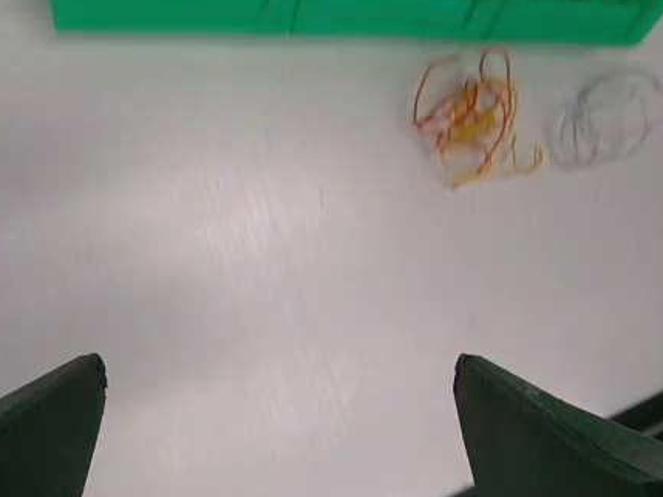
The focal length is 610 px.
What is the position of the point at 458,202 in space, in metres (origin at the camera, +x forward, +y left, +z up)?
(0.410, -0.083, 0.029)

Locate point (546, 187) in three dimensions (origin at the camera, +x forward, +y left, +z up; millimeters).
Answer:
(436, -148, 41)

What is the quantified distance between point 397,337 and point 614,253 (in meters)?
0.18

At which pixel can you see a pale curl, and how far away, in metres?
[612,121], 0.454 metres

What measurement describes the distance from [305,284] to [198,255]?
68 mm

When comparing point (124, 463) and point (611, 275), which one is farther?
point (611, 275)

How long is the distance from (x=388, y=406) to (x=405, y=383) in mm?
19

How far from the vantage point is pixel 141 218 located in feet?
1.10

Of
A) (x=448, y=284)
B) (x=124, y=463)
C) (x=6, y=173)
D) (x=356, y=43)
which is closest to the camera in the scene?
(x=6, y=173)

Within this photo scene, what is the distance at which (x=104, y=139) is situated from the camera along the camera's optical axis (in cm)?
32.6

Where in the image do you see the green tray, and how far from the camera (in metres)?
(189, 6), 0.307 metres

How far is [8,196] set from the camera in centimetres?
30.9

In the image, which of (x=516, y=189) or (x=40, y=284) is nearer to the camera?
(x=40, y=284)

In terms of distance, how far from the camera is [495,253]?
0.42 m

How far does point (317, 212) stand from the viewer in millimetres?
373

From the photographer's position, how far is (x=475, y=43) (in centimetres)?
40.9

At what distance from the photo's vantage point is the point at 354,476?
39.1 centimetres

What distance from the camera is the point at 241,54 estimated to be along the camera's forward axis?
35.3cm

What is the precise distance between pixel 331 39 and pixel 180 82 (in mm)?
95
